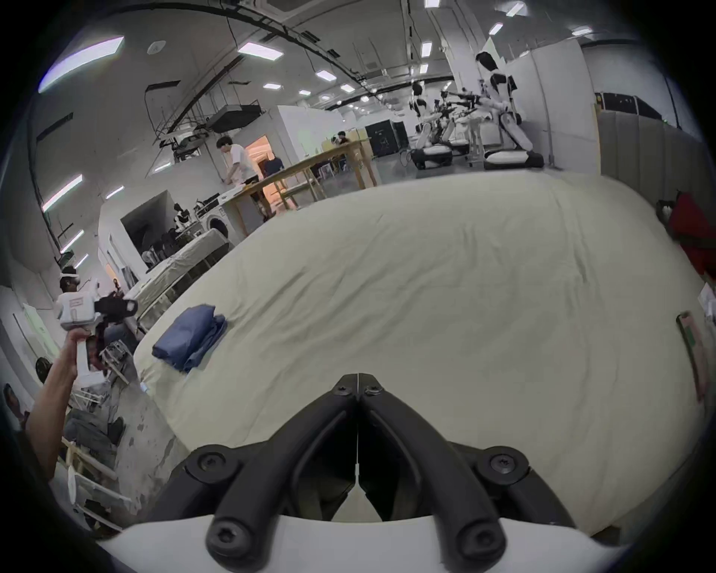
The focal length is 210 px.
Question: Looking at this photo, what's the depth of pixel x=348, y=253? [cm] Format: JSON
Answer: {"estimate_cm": 48.7}

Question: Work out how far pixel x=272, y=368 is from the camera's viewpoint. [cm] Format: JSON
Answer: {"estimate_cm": 27.8}

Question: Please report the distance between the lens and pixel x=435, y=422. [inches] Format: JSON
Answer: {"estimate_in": 6.5}

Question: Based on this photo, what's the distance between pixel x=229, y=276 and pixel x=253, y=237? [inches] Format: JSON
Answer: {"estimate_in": 17.8}

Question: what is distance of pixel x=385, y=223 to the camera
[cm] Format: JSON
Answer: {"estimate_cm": 56.3}

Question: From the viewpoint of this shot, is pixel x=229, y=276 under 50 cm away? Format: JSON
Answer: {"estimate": false}

